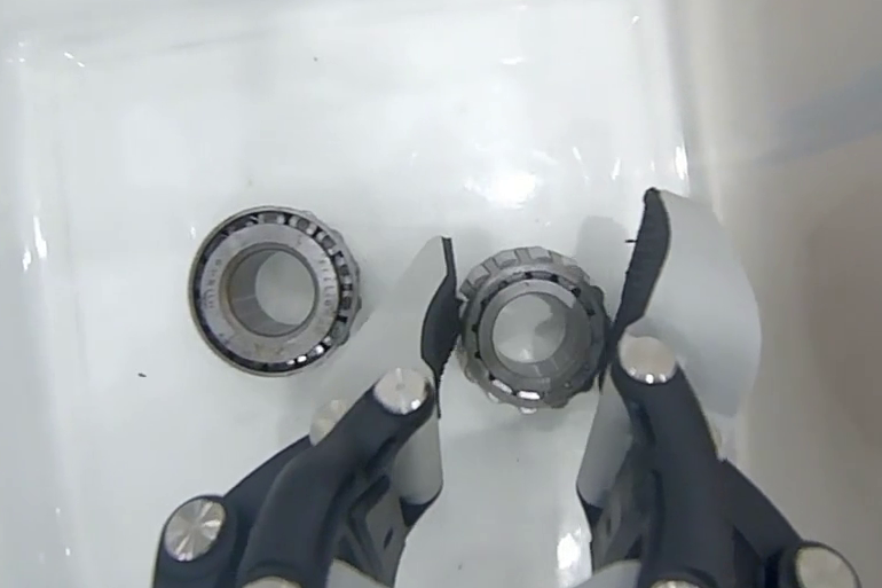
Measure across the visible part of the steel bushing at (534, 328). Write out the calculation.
Actual span ≈ 3.4 cm
Endpoints: (534, 247), (534, 408)
Span in pixels = 408 - 247 = 161 px
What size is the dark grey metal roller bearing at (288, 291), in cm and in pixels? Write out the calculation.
Actual span ≈ 3.6 cm
Endpoints: (189, 291), (357, 291)
Span in pixels = 357 - 189 = 168 px
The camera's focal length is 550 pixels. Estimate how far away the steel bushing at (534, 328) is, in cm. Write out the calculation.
Depth = focal length * actual span / span in pixels = 550 * 3.4 / 161 = 11.6 cm
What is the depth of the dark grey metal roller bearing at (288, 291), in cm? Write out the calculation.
Depth = focal length * actual span / span in pixels = 550 * 3.6 / 168 = 11.8 cm
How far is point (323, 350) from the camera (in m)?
0.120
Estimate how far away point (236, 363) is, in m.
0.118
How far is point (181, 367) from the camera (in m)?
0.133
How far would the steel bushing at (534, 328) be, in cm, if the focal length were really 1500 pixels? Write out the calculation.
Depth = focal length * actual span / span in pixels = 1500 * 3.4 / 161 = 31.7 cm
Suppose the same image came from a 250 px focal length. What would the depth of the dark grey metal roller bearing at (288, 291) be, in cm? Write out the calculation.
Depth = focal length * actual span / span in pixels = 250 * 3.6 / 168 = 5.4 cm
